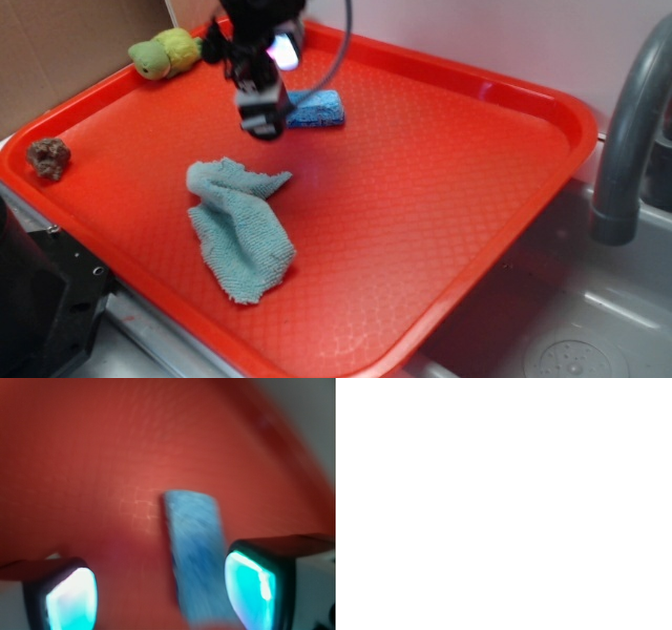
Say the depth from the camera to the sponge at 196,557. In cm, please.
10.7 cm
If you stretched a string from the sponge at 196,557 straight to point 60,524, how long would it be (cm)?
8.4 cm
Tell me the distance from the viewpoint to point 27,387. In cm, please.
10.2 cm
